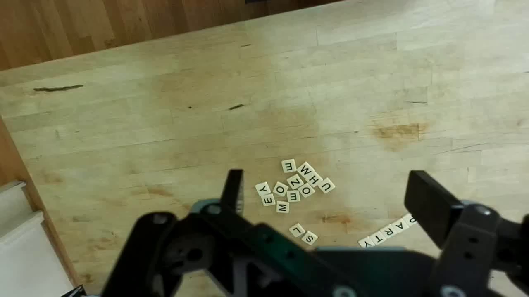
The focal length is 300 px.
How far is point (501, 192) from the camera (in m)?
0.405
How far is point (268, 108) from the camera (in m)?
0.412
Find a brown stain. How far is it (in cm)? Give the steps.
Pixel: (397, 135)
Edges: (399, 125), (400, 150)
Apparent size = √((400 − 399)² + (150 − 125)²) = 25 px
True size ≈ 3.4 cm
Distance = focal length × true size / apparent size = 300 × 3.4 / 25 = 40.8 cm
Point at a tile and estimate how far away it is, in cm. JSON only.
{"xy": [296, 229], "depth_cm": 47.0}
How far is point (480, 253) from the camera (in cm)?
8.5
